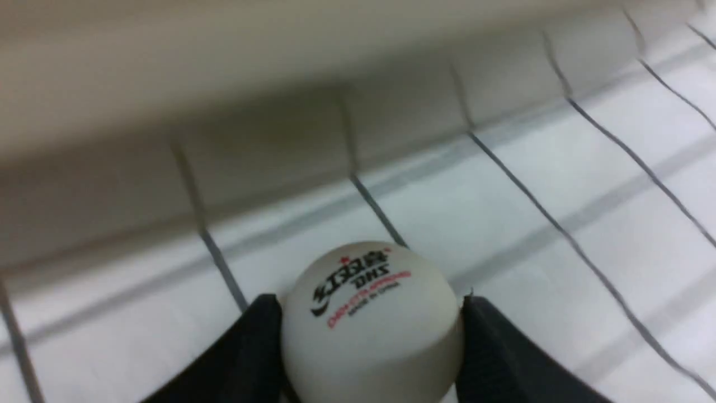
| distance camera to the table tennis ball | 9.2 centimeters |
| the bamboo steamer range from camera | can't see any bamboo steamer |
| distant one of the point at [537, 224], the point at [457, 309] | the point at [537, 224] |
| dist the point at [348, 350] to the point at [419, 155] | 8.9 centimeters |
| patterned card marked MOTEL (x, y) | not visible |
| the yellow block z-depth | no yellow block visible |
